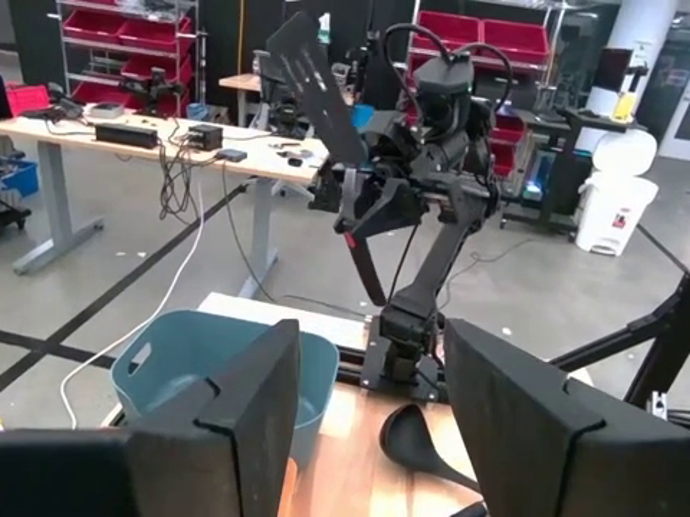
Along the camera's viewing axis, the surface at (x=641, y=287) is three hundred twenty-eight centimetres out.
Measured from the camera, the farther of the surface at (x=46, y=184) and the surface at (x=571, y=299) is the surface at (x=571, y=299).
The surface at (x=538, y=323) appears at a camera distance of two hundred seventy centimetres.
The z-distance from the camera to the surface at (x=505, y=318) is two hundred seventy-one centimetres.
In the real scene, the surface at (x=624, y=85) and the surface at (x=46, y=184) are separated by four hundred centimetres, point to point.
